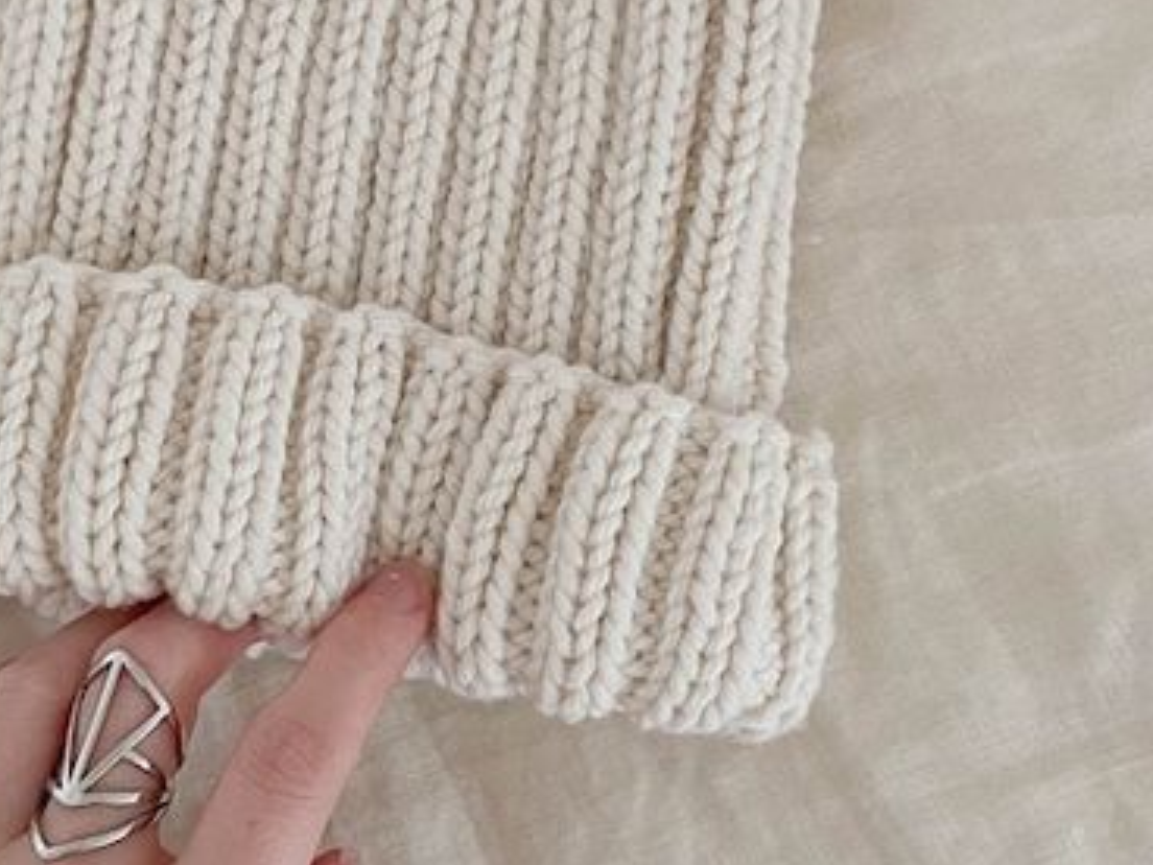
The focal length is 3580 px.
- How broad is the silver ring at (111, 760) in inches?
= 0.9
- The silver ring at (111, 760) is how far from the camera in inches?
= 26.2
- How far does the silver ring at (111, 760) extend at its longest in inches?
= 1.5
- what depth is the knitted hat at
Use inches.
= 28.6
